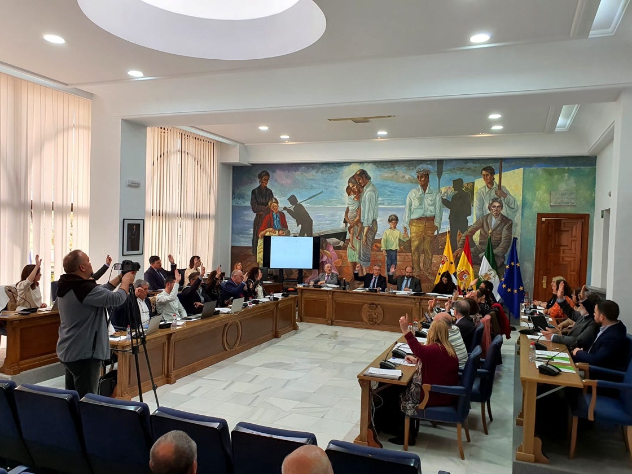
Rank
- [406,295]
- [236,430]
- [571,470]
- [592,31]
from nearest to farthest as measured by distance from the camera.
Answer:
1. [236,430]
2. [571,470]
3. [592,31]
4. [406,295]

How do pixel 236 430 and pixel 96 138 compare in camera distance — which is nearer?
pixel 236 430

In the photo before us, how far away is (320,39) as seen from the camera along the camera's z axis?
561 cm

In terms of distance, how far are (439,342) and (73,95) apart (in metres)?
8.38

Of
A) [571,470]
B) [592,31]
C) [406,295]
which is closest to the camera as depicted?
[571,470]

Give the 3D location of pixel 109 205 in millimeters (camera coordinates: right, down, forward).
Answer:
(-3720, -575, 8650)

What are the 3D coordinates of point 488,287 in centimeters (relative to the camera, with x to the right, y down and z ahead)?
(337, 99, 941)

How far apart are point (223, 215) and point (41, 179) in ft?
19.6

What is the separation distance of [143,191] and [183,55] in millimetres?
3563

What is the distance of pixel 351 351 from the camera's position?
29.5 feet

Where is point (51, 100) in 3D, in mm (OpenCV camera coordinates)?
(-4958, -2566, 8987)

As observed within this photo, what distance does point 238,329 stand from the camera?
850 cm

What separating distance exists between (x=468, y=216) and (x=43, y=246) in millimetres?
9493

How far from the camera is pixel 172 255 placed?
12260 mm

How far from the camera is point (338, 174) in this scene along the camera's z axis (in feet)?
44.3

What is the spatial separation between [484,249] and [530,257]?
1093mm

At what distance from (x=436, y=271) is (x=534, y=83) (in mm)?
6726

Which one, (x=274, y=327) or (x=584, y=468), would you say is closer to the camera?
(x=584, y=468)

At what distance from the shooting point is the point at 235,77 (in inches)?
309

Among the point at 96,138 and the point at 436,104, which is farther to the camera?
the point at 96,138

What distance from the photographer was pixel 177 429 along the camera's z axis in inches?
120

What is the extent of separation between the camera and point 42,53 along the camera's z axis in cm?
644

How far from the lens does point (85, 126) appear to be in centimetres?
968
